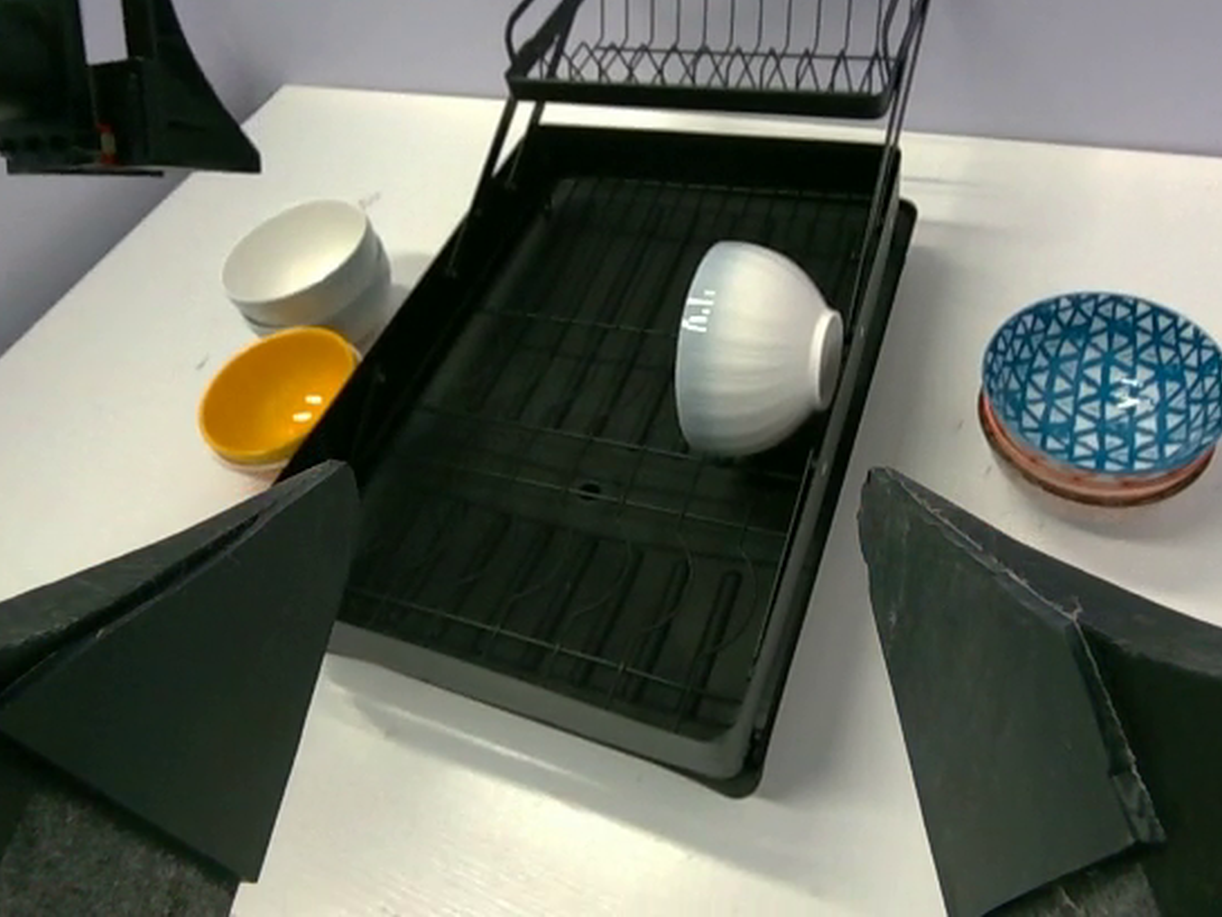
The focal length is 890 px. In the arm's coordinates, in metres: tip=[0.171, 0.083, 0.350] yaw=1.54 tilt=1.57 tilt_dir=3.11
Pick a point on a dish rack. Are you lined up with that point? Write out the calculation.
Dish rack: at (604, 581)
Where the gripper would land if lowered straight down: (783, 888)
Gap right in the image ≈ -0.085 m
Gap up in the image ≈ 0.153 m
Image right, in the arm's axes = (cos(yaw), sin(yaw)) = (cos(1.54), sin(1.54)) = (0.031, 1.000)
Image up, in the arm's axes = (-sin(yaw), cos(yaw)) = (-1.000, 0.031)
Move = gap right × image right + gap up × image up = -0.085 × (0.031, 1.000) + 0.153 × (-1.000, 0.031) = (-0.156, -0.080) m
New position = tip + move = (0.171, 0.083) + (-0.156, -0.080) = (0.015, 0.003) m
Distance to move = √((-0.156)² + (-0.080)²) = 0.175 m
Lined up (within 0.02 m)? 0.175 ≥ 0.02, so no
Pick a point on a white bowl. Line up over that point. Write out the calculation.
White bowl: at (758, 344)
Where the gripper would land if lowered straight down: (783, 888)
Gap right in the image ≈ 0.021 m (as if seen from straight overhead; perspective puts the point's pixel left of the landing spot)
Gap up in the image ≈ 0.216 m
Image right, in the arm's axes = (cos(yaw), sin(yaw)) = (cos(1.54), sin(1.54)) = (0.031, 1.000)
Image up, in the arm's axes = (-sin(yaw), cos(yaw)) = (-1.000, 0.031)
Move = gap right × image right + gap up × image up = 0.021 × (0.031, 1.000) + 0.216 × (-1.000, 0.031) = (-0.215, 0.028) m
New position = tip + move = (0.171, 0.083) + (-0.215, 0.028) = (-0.044, 0.111) m
Distance to move = √((-0.215)² + 0.028²) = 0.217 m
Lined up to begin with (within 0.02 m)? 0.217 ≥ 0.02, so no
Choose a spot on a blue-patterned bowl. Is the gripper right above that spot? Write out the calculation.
Blue-patterned bowl: at (1102, 380)
Where the gripper would land if lowered straight down: (783, 888)
Gap right in the image ≈ 0.208 m
Gap up in the image ≈ 0.240 m
Image right, in the arm's axes = (cos(yaw), sin(yaw)) = (cos(1.54), sin(1.54)) = (0.031, 1.000)
Image up, in the arm's axes = (-sin(yaw), cos(yaw)) = (-1.000, 0.031)
Move = gap right × image right + gap up × image up = 0.208 × (0.031, 1.000) + 0.240 × (-1.000, 0.031) = (-0.234, 0.215) m
New position = tip + move = (0.171, 0.083) + (-0.234, 0.215) = (-0.063, 0.298) m
Distance to move = √((-0.234)² + 0.215²) = 0.318 m
Lined up (within 0.02 m)? 0.318 ≥ 0.02, so no
